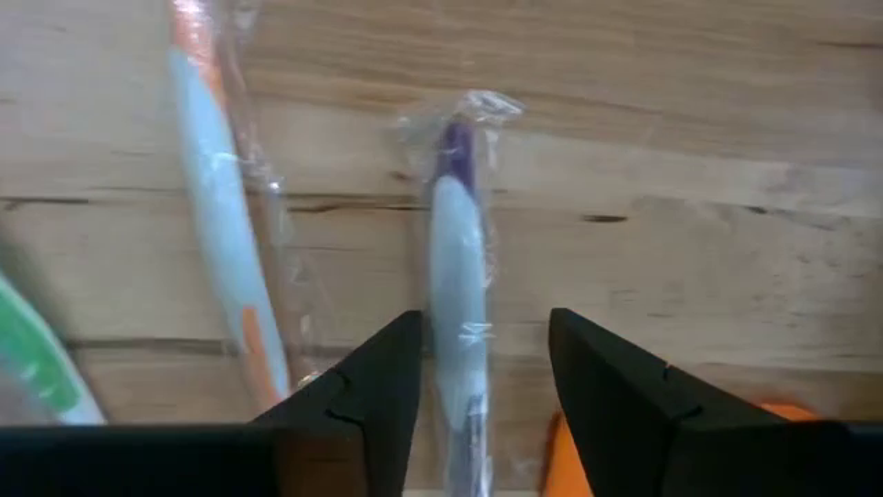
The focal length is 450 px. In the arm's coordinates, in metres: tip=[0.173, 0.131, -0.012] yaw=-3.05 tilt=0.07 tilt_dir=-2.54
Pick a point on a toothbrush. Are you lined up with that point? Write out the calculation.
Toothbrush: pixel (458, 318)
Going straight down, the gripper lands at: (493, 323)
Offset right in the image ≈ -0.009 m
Offset up in the image ≈ 0.004 m
Image right, in the arm's axes = (cos(yaw), sin(yaw)) = (cos(-3.05), sin(-3.05)) = (-0.996, -0.091)
Image up, in the arm's axes = (-sin(yaw), cos(yaw)) = (0.091, -0.996)
Move = offset right × image right + offset up × image up = -0.009 × (-0.996, -0.091) + 0.004 × (0.091, -0.996) = (0.009, -0.003) m
New position = tip + move = (0.173, 0.131) + (0.009, -0.003) = (0.182, 0.128) m
Length of the move = √(0.009² + (-0.003)²) = 0.009 m
Lined up (within 0.02 m)? 0.009 < 0.02, so yes
